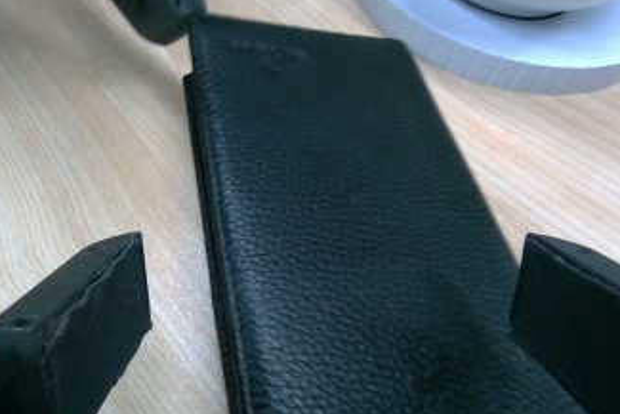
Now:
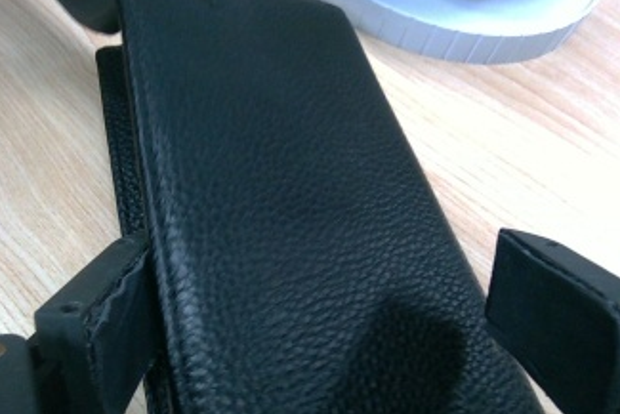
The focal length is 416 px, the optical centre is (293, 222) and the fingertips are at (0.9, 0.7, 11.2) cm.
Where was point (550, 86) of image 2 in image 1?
[618, 117]
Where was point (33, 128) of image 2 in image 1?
[127, 145]
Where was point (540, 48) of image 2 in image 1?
[608, 80]
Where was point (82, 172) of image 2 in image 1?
[170, 186]
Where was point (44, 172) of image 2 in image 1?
[136, 185]
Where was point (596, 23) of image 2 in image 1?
out of view
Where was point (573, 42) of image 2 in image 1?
out of view
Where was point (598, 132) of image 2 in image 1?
out of view
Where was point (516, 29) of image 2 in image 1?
[584, 61]
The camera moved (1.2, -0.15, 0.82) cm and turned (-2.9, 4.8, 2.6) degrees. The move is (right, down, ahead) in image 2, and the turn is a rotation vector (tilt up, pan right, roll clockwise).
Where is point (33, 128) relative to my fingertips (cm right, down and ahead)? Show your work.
Match in image 1: (127, 145)
Lens distortion: small
With the camera's turn undone = (127, 145) rotated by (2.9, -4.8, -2.6) degrees = (79, 128)
Parallax in x = 79 - 33 = 46 px
Pixels from centre = 79 - 293 = -214 px
Depth = (focal length * move right - pixels from centre * move ahead) / parallax = (416 * 1.2 - (-214) * 0.82) / 46 = (499.2 - (-175.48)) / 46 = 674.68 / 46 = 14.7 cm
Right of the camera = (x - centre x) * depth / focal length = (33 - 293) * 14.7 / 416 = -9.2 cm
Down from the camera = (y - centre y) * depth / focal length = (128 - 222) * 14.7 / 416 = -3.3 cm
Offset = (right, down, depth) - fingertips = (-9.2, -3.3, 14.7) - (0.9, 0.7, 11.2) = (-10.1, -4.0, 3.5) cm
Would closing now pinch that exact spot? no
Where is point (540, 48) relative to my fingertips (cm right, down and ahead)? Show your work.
Match in image 1: (608, 80)
Lens distortion: small
With the camera's turn undone = (608, 80) rotated by (2.9, -4.8, -2.6) degrees = (555, 52)
Parallax in x = 555 - 540 = 15 px
Pixels from centre = 555 - 293 = 262 px
Depth = (focal length * move right - pixels from centre * move ahead) / parallax = (416 * 1.2 - 262 * 0.82) / 15 = (499.2 - 214.84) / 15 = 284.36 / 15 = 19.0 cm
Right of the camera: about 11.5 cm
Down from the camera: about -8.0 cm
Offset = (right, down, depth) - fingertips = (11.5, -8.0, 19.0) - (0.9, 0.7, 11.2) = (10.6, -8.7, 7.8) cm
Would closing now pinch that exact spot? no
